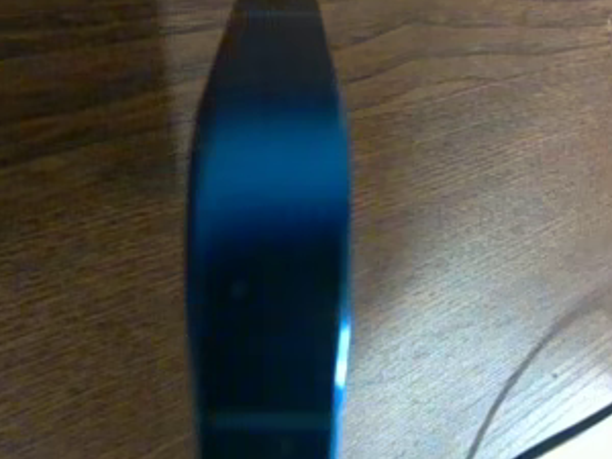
<question>Can you tell if the surface at [553, 315] is closer to the camera than the surface at [15, 347]?
Options: Yes | No</question>
<answer>No</answer>
<question>Which of the surface at [421, 231] and the surface at [74, 351] is at the front, depth-wise?
Options: the surface at [421, 231] | the surface at [74, 351]</question>
<answer>the surface at [74, 351]</answer>
<question>Of the surface at [27, 9] and the surface at [482, 333], which lies nearer to the camera?
Options: the surface at [27, 9] | the surface at [482, 333]</question>
<answer>the surface at [27, 9]</answer>
<question>What's the depth of the surface at [431, 9] in this frame?
Options: 15.0 centimeters | 22.0 centimeters | 10.3 centimeters</question>
<answer>15.0 centimeters</answer>
